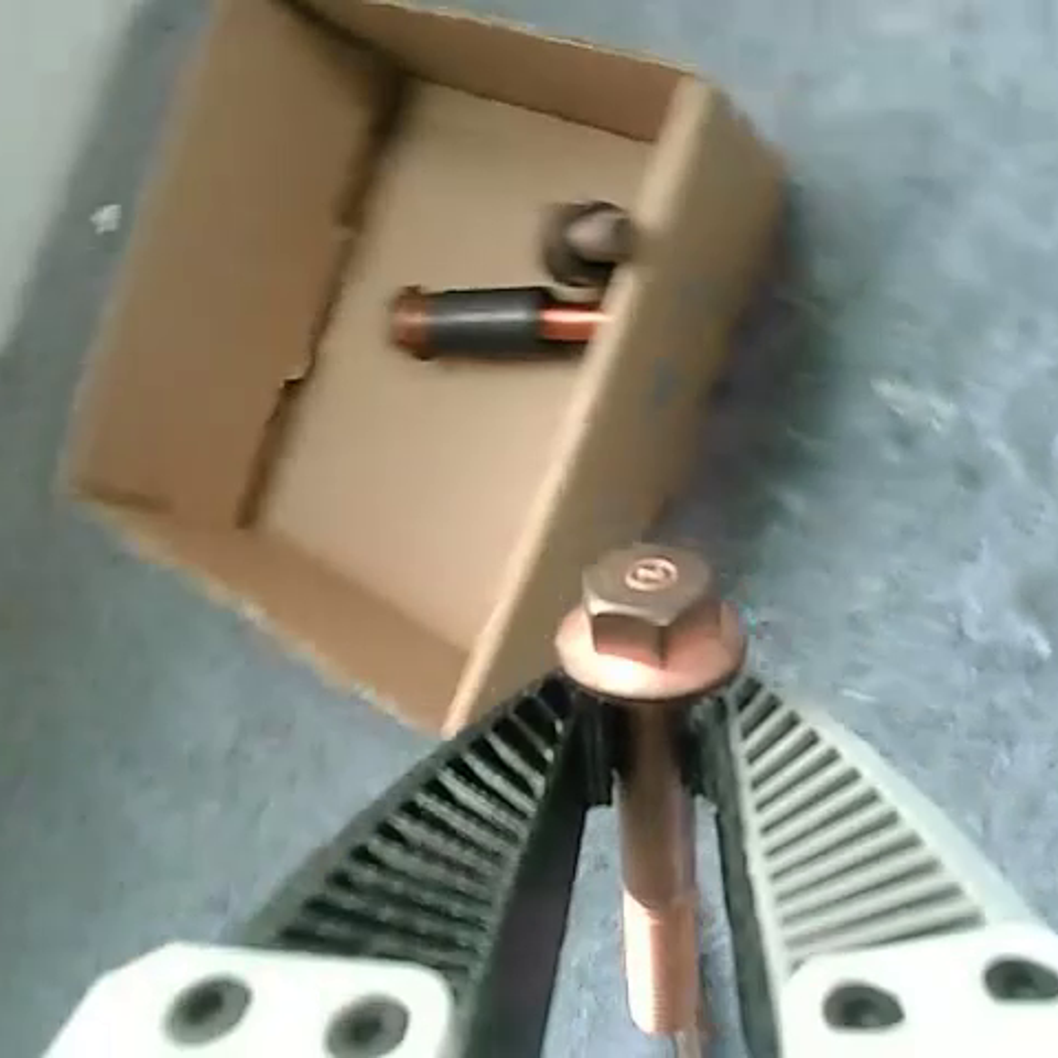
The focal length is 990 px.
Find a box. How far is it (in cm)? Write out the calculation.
Position in the image: (400, 512)
Edge pixels: (131, 243), (691, 450)
Span in pixels = √((691 − 131)² + (450 − 243)²) = 597 px
Actual span ≈ 16.1 cm
Distance = focal length × actual span / span in pixels = 990 × 16.1 / 597 = 26.7 cm
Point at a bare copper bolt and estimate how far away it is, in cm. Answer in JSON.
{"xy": [651, 640], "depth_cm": 11.0}
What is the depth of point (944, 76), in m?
0.233
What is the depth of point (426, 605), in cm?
28.6
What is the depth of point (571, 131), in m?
0.274
